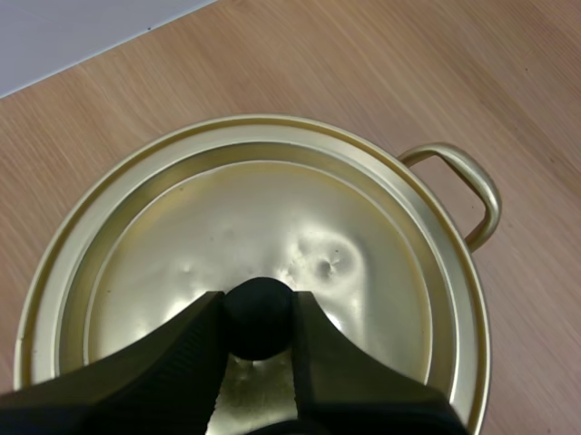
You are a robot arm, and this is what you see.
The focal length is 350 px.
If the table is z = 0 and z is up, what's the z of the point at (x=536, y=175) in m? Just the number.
0.000
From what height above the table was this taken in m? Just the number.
0.224
